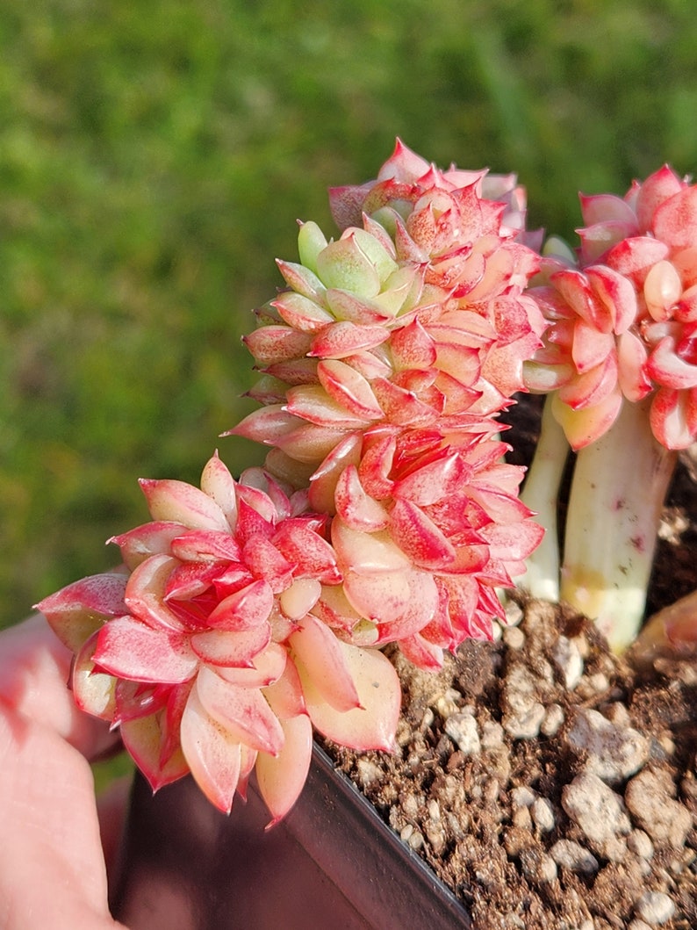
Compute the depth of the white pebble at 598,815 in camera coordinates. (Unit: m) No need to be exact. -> 0.20 m
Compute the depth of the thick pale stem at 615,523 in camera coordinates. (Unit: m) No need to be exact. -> 0.23 m
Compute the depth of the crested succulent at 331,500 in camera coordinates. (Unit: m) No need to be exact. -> 0.18 m
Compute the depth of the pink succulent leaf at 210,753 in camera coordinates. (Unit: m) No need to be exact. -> 0.17 m
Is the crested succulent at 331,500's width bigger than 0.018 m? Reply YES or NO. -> YES
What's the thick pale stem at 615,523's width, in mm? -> 15 mm
